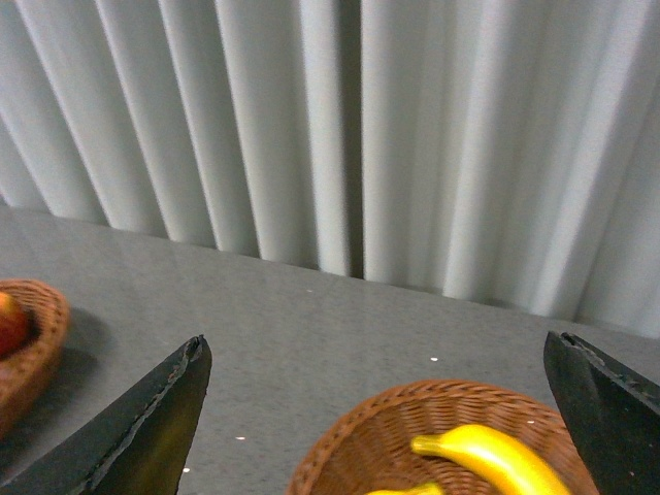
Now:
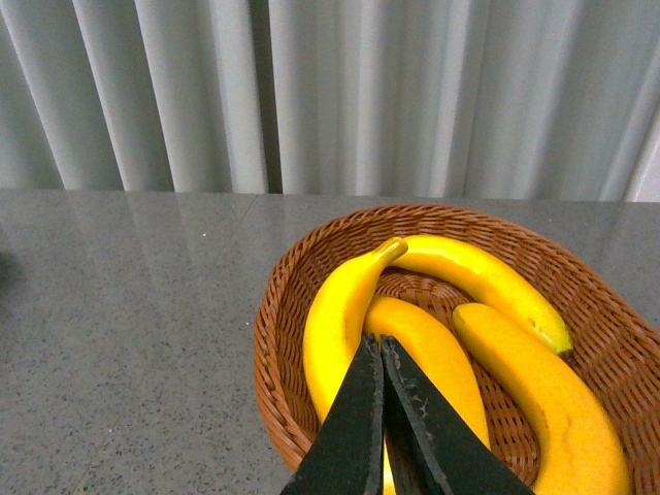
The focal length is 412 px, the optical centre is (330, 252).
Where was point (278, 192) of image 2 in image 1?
[361, 276]
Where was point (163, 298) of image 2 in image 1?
[211, 423]
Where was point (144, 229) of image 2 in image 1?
[220, 312]
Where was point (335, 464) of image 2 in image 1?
on the gripper
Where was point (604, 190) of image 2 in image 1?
out of view
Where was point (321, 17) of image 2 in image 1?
[424, 109]
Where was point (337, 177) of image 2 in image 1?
[427, 269]
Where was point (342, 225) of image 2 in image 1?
[395, 400]
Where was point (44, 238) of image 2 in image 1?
[136, 308]
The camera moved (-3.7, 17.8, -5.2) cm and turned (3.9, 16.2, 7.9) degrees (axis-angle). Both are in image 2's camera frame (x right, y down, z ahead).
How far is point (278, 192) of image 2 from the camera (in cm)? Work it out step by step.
Same point in image 1: (361, 276)
Lens distortion: small
Corrected for the turn = (361, 276) rotated by (-3.9, -16.2, -7.9) degrees = (248, 309)
Disparity in y = 309 - 192 = 117 px
Pixels from centre = 309 - 252 = 57 px
Depth = (focal length * move down - pixels from centre * move ahead) / disparity = (412 * 17.8 - 57 * (-5.2)) / 117 = (7333.6 - (-296.4)) / 117 = 7630 / 117 = 65.2 cm
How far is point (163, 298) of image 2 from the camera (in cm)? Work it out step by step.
Same point in image 1: (211, 423)
Lens distortion: small
Corrected for the turn = (211, 423) rotated by (-3.9, -16.2, -7.9) degrees = (95, 508)
Disparity in y = 508 - 298 = 210 px
Pixels from centre = 508 - 252 = 256 px
Depth = (focal length * move down - pixels from centre * move ahead) / disparity = (412 * 17.8 - 256 * (-5.2)) / 210 = (7333.6 - (-1331.2)) / 210 = 8664.8 / 210 = 41.3 cm
